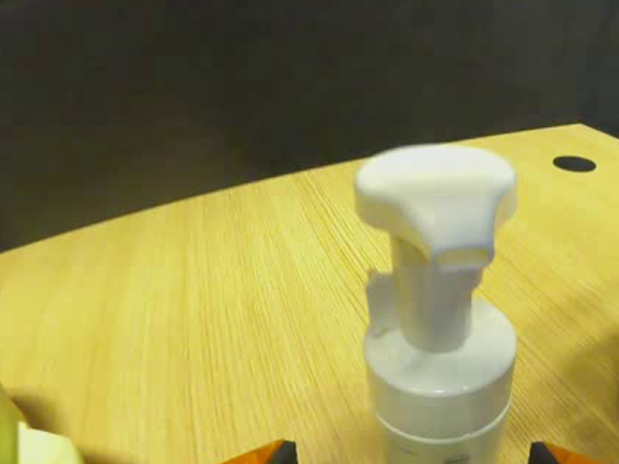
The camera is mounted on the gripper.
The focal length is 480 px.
Depth of the spot at pixel (135, 344) from the viewer? Use m. Number only.
Answer: 0.342
How far apart are the spot at pixel (157, 249) and the spot at pixel (177, 50) in real space, point to point? Use m. Number only.
Answer: 0.227
Which is nearer in depth, the spot at pixel (444, 133) or the spot at pixel (157, 249)?
Answer: spot at pixel (157, 249)
